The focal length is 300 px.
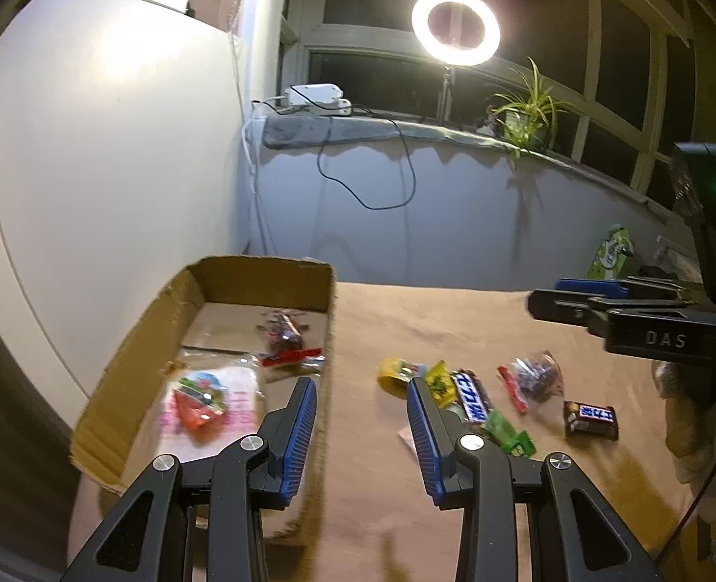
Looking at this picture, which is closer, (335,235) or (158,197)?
(158,197)

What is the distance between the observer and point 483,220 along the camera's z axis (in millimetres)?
778

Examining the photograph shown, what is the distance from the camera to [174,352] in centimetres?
26.1

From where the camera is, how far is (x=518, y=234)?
0.807 metres

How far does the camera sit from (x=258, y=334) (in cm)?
30.1

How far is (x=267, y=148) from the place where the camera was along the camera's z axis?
2.111ft

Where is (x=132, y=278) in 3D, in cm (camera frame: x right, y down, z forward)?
(-25.4, -1.8, 27.2)

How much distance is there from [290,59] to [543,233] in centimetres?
123.9

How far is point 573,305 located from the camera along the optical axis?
133 millimetres

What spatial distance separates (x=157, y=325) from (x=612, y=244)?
117.7 cm

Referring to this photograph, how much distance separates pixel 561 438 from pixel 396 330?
21.4cm

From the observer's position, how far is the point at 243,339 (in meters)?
0.293

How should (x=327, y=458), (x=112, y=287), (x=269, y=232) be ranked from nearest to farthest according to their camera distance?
(x=327, y=458), (x=112, y=287), (x=269, y=232)

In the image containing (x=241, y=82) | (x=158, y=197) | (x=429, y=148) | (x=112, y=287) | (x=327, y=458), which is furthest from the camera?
(x=429, y=148)

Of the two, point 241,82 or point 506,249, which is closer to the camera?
point 241,82

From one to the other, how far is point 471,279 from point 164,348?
843 mm

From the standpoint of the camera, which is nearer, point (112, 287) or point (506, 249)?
point (112, 287)

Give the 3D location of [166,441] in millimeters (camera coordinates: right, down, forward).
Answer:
(-131, 100, 157)

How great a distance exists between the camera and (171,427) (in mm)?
166

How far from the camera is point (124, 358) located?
0.622 feet

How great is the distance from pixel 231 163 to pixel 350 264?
424 millimetres

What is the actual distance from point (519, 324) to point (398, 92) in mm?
1317

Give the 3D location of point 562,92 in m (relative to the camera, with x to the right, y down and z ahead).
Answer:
(1.125, -1.130, 1.122)
